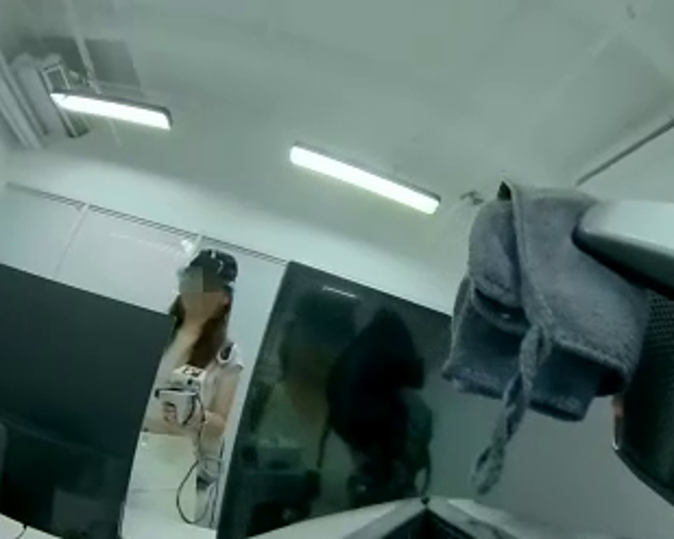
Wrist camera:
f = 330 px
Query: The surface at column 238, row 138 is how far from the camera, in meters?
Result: 3.47m
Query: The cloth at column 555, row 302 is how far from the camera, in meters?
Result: 0.10m
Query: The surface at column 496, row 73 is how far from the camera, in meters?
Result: 2.20m
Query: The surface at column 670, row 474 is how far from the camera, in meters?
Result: 0.07m
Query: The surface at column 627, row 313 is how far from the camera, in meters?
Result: 0.09m
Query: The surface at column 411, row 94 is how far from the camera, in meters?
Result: 2.64m
